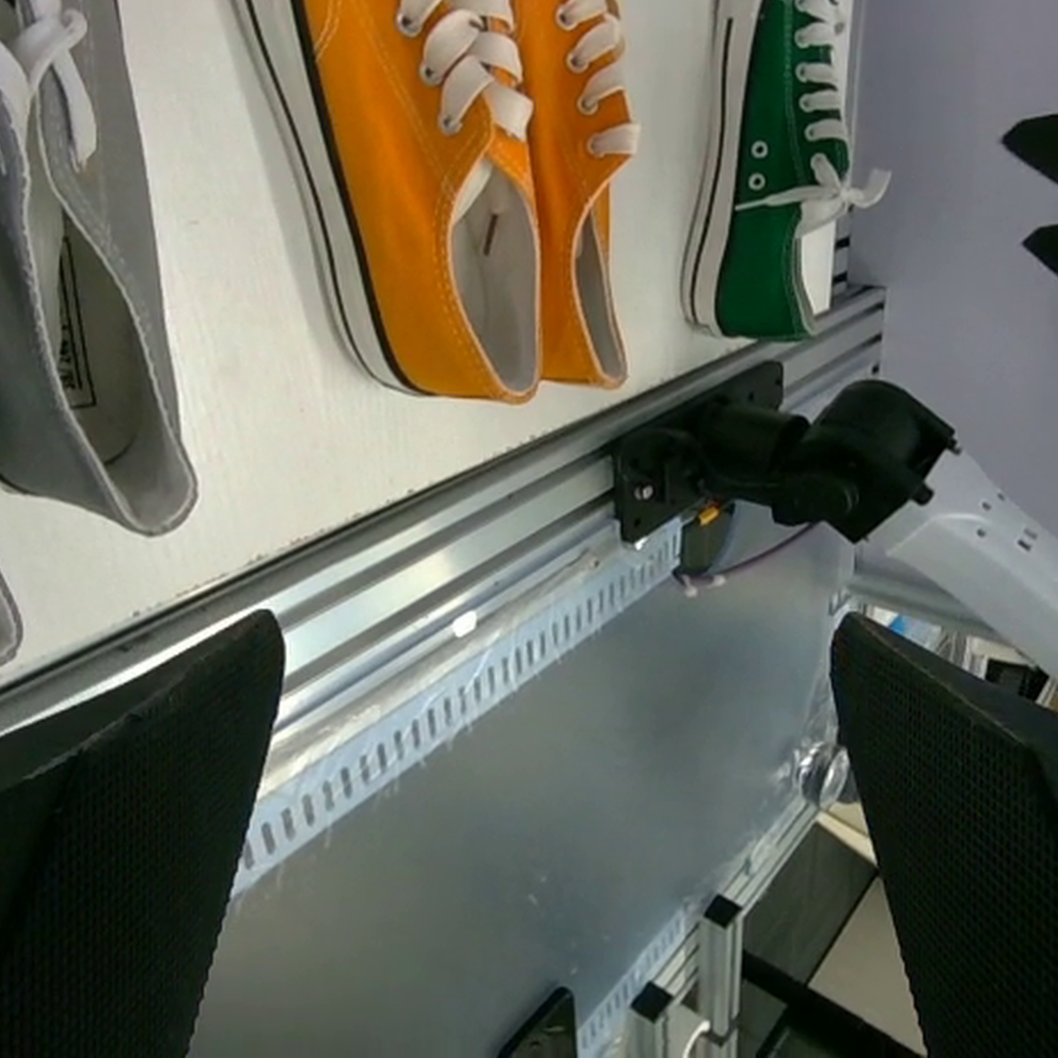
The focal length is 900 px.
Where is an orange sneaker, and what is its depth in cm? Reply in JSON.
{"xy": [385, 56], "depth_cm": 29.8}
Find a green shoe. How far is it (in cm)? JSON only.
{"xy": [779, 154], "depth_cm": 51.1}
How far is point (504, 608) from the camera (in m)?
0.49
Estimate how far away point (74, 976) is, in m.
0.09
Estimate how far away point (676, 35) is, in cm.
48.7
